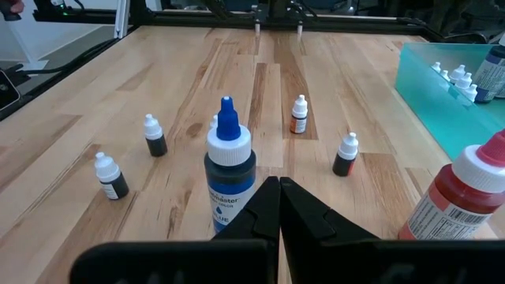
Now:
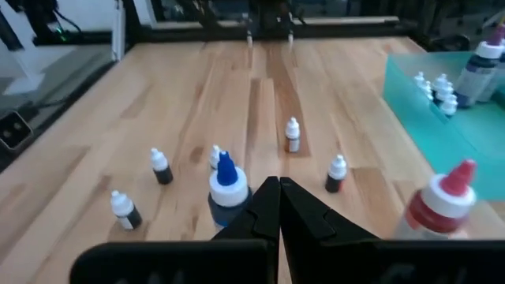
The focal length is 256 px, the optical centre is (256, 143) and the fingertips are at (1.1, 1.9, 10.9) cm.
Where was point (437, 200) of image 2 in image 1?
[473, 172]
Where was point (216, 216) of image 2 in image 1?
[212, 179]
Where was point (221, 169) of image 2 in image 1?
[222, 119]
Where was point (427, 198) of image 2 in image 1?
[459, 170]
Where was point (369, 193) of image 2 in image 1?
[381, 178]
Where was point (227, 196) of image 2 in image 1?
[227, 153]
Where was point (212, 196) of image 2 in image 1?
[209, 154]
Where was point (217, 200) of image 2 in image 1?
[214, 158]
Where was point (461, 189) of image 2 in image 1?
[502, 158]
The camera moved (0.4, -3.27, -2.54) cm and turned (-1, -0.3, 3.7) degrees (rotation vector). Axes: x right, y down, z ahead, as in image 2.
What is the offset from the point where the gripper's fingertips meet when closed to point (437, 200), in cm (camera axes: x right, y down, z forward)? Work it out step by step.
In image 1: (473, 172)
Lens distortion: small
Corrected for the turn = (473, 172) rotated by (1, 0.3, -3.7) degrees = (476, 153)
Disparity in y = 153 − 200 = -47 px
Pixels from centre = 153 − 143 = 10 px
Depth = (focal length × move down − pixels from centre × move ahead) ÷ disparity = (256 × (-3.27) − 10 × (-2.54)) ÷ (-47) = (-837.12 − (-25.4)) ÷ (-47) = -811.72 ÷ (-47) = 17.3 cm
Right of the camera = (x − centre x) × depth ÷ focal length = (437 − 256) × 17.3 ÷ 256 = 12.2 cm
Down from the camera = (y − centre y) × depth ÷ focal length = (200 − 143) × 17.3 ÷ 256 = 3.9 cm
From the fingertips = (right, down, depth) − fingertips = (12.2, 3.9, 17.3) − (1.1, 1.9, 10.9) = (11.1, 2.0, 6.4) cm
Between the fingers? no
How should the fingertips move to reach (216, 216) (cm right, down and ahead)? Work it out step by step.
In image 1: (212, 179)
Lens distortion: small
Corrected for the turn = (212, 179) rotated by (1, 0.3, -3.7) degrees = (216, 177)
Disparity in y = 177 − 216 = -39 px
Pixels from centre = 177 − 143 = 34 px
Depth = (focal length × move down − pixels from centre × move ahead) ÷ disparity = (256 × (-3.27) − 34 × (-2.54)) ÷ (-39) = (-837.12 − (-86.36)) ÷ (-39) = -750.76 ÷ (-39) = 19.3 cm
Right of the camera = (x − centre x) × depth ÷ focal length = (216 − 256) × 19.3 ÷ 256 = -3.0 cm
Down from the camera = (y − centre y) × depth ÷ focal length = (216 − 143) × 19.3 ÷ 256 = 5.5 cm
From the fingertips = (right, down, depth) − fingertips = (-3.0, 5.5, 19.3) − (1.1, 1.9, 10.9) = (-4.1, 3.6, 8.4) cm
Between the fingers? no
